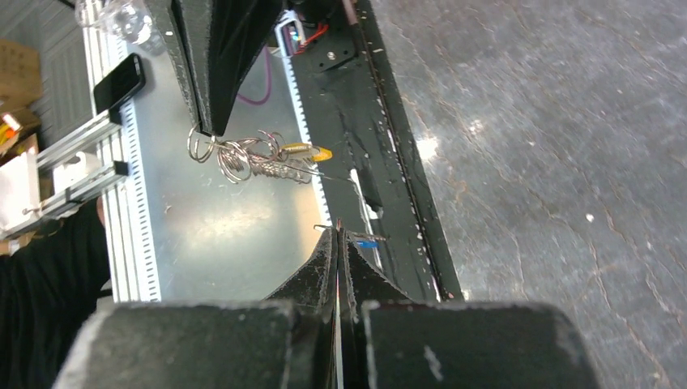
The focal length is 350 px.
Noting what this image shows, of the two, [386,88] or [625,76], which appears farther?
[386,88]

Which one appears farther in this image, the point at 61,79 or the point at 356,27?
the point at 61,79

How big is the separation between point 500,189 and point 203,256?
458mm

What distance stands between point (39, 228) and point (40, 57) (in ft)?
7.992

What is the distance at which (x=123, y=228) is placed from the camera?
66.3cm

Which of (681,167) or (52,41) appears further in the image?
(52,41)

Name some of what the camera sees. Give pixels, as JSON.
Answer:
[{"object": "keyring", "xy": [234, 160]}, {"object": "yellow key", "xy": [306, 151]}]

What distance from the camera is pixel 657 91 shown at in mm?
351

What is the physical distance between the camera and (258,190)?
540 millimetres

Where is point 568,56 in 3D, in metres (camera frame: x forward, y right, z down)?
(0.386, 0.253, -0.155)

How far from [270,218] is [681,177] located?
48.1cm

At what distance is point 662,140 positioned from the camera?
0.346 meters

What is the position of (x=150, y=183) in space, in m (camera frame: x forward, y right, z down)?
(0.643, -0.355, -0.022)

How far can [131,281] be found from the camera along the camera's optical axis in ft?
2.097

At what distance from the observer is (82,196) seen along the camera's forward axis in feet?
2.297

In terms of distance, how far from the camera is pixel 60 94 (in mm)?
2279

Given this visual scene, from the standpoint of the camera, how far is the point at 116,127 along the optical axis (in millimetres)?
686

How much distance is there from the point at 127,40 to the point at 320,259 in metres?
0.771
